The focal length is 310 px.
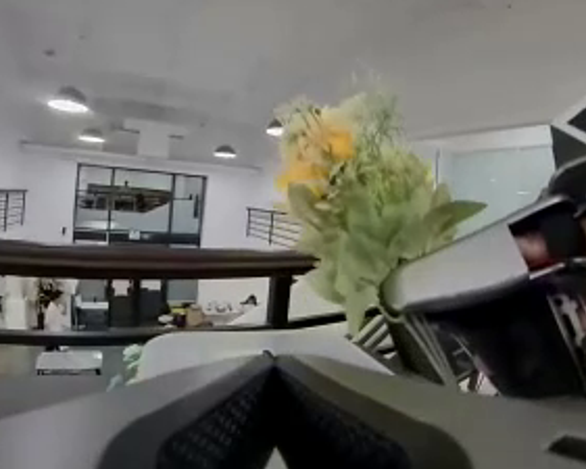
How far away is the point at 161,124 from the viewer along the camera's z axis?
18.788 feet

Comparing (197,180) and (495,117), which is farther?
(197,180)

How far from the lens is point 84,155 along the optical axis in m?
5.44

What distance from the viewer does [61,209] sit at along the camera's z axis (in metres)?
5.45

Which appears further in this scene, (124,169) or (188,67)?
(124,169)

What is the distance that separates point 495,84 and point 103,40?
195.53 inches

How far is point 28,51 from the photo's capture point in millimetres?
3133

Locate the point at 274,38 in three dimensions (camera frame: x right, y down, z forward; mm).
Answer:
(-216, -2647, 3756)

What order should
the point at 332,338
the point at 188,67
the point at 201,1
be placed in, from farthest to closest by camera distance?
the point at 188,67 → the point at 201,1 → the point at 332,338

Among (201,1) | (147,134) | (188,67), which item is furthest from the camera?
(147,134)

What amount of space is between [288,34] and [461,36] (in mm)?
2188

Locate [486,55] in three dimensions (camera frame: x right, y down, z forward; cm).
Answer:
(224.2, -196.3, 295.0)

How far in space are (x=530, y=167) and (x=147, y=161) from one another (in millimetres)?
6961

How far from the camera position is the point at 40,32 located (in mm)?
2847

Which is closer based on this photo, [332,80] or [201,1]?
[201,1]

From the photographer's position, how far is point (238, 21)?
3389 mm

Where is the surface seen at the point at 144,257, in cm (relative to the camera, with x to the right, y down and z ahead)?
(-34.6, 5.9, 69.0)

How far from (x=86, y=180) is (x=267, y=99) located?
406.8 cm

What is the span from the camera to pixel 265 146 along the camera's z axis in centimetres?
676.2

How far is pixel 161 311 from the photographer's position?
661.0cm

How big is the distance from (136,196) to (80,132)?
1770mm

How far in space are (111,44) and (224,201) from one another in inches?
153.15

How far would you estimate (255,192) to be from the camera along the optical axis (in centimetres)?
688.8
